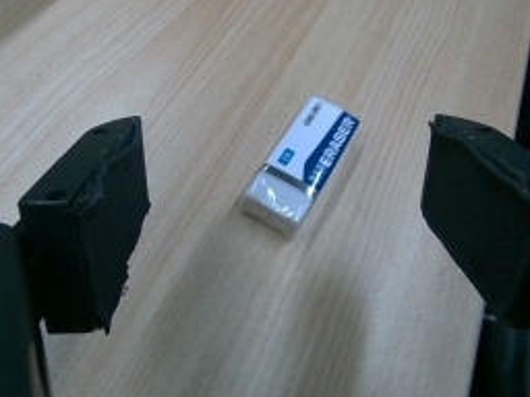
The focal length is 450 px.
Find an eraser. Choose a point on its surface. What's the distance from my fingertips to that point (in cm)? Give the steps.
Where the fingertips would meet: at (297, 167), depth ≈ 11.2 cm
Eraser: at (290, 178), depth ≈ 12.5 cm
Ahead = object depth - fingertip depth = 12.5 - 11.2 = 1.3 cm
Right of the fingertips ≈ -0.1 cm
Down from the fingertips ≈ 0.3 cm
Distance = sqrt(ahead^2 + right^2 + down^2) = sqrt(1.3^2 + (-0.1)^2 + 0.3^2) = 1.3 cm
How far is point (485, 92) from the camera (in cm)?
17.0
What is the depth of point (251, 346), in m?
0.113
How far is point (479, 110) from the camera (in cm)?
16.5
